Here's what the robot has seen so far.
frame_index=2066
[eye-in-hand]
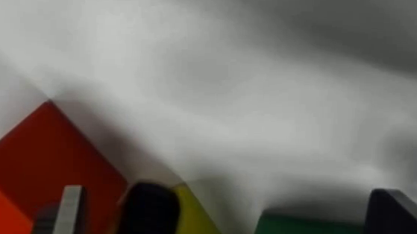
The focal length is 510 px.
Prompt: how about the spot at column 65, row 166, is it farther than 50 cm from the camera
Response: no

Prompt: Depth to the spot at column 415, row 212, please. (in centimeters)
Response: 14.7 cm

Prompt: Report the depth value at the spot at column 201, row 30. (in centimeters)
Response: 17.6 cm

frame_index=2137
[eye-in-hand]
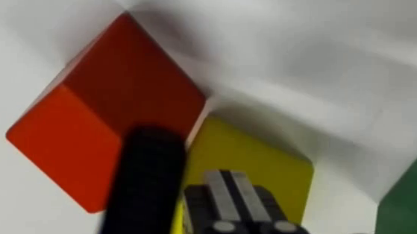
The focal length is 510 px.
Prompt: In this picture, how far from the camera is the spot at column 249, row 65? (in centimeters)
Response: 20.3 cm

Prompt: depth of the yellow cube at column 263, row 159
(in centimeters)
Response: 21.6 cm

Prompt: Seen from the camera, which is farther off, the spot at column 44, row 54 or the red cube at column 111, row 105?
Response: the spot at column 44, row 54

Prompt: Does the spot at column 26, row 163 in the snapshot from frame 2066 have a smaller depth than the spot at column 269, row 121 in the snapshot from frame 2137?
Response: yes

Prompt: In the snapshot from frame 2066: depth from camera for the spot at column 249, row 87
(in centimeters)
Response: 18.1 cm

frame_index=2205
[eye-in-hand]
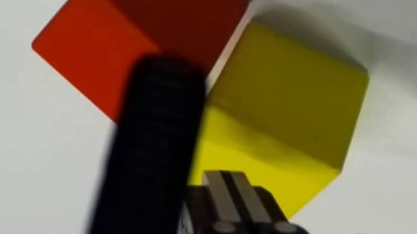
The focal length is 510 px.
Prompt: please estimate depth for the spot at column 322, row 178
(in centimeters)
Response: 18.0 cm

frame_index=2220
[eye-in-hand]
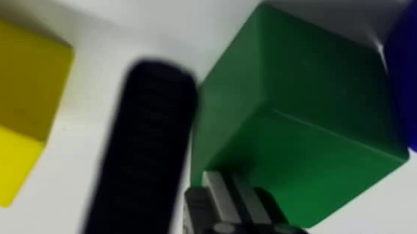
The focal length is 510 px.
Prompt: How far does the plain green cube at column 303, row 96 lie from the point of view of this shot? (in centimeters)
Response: 15.7 cm

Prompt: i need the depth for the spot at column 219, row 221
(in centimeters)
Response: 13.6 cm

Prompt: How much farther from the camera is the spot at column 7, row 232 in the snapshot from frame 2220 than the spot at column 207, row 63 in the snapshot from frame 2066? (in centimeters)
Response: 13.2 cm

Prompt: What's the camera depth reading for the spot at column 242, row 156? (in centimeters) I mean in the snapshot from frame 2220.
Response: 16.5 cm

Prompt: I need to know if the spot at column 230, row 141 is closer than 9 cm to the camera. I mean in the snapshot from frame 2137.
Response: no

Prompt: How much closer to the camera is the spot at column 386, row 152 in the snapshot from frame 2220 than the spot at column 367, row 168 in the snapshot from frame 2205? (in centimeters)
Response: 8.7 cm

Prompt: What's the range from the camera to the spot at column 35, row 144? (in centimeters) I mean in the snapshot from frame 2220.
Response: 16.5 cm

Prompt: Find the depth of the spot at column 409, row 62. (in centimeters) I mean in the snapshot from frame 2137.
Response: 18.4 cm

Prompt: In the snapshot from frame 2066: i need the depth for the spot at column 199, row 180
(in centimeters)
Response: 20.7 cm

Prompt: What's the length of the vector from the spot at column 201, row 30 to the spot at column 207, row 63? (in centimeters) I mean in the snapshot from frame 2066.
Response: 1.2 cm

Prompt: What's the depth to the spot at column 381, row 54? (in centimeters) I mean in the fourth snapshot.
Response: 19.7 cm

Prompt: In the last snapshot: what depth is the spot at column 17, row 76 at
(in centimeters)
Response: 17.5 cm

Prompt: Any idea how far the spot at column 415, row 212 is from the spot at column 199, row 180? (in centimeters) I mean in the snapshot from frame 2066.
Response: 8.4 cm

